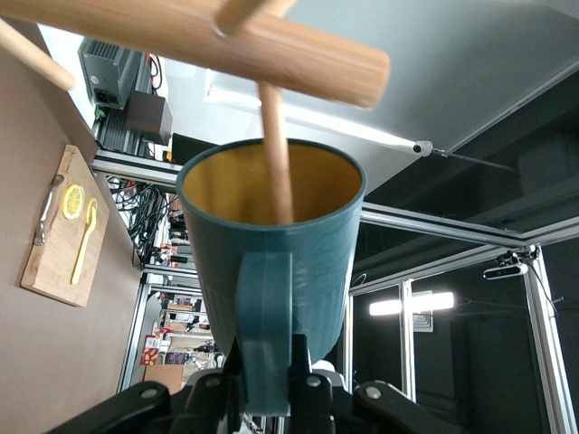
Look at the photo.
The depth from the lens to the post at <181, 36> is 4.7 inches.
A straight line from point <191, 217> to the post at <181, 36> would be 2.5 inches long.
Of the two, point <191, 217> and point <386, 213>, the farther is point <386, 213>.
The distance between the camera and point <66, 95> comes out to 21.5 inches.
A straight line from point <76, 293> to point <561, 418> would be 44.2 inches long.
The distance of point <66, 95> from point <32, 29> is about 4.8 inches.
